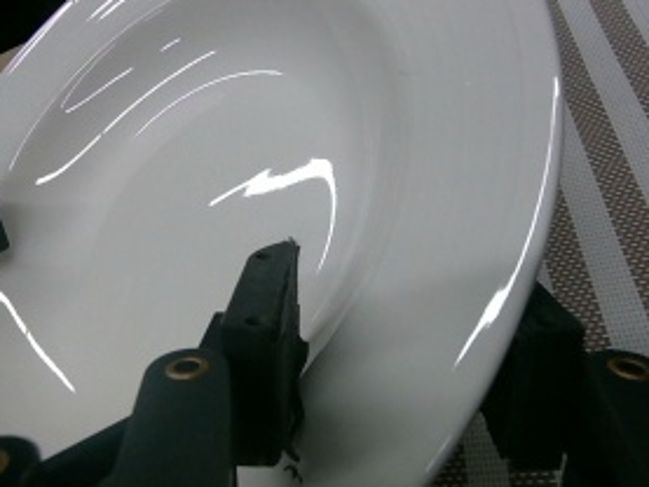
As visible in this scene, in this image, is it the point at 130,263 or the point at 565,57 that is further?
the point at 565,57

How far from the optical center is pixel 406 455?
0.070 m

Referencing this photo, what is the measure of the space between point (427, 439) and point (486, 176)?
41mm

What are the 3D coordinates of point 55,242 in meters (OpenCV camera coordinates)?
(-0.095, 0.000, 0.180)

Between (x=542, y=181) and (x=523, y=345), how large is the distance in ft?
0.081

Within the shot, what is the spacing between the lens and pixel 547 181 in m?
0.076

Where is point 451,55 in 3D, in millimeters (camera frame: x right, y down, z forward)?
(24, -35, 95)

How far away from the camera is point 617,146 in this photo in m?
0.182

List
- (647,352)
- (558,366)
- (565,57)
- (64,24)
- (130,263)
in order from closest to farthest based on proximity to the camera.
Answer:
(558,366)
(647,352)
(130,263)
(64,24)
(565,57)

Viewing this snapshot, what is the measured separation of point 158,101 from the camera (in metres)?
0.189

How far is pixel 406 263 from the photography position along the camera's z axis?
82mm

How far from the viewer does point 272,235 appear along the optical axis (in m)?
0.137

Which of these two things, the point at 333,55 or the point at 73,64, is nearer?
the point at 333,55

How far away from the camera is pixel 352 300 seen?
0.283 feet

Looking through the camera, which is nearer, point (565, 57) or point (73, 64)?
point (73, 64)

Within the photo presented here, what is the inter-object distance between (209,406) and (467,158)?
5.6cm

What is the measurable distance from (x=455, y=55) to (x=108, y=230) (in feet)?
0.443

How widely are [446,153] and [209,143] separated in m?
0.107

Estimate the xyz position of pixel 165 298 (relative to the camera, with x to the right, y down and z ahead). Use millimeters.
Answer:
(-48, 17, 154)

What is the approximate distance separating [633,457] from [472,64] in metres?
0.068

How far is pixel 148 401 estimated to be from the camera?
2.46 inches

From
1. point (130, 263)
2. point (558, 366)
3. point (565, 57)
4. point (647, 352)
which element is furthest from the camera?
point (565, 57)

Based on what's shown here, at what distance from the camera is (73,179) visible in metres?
0.187
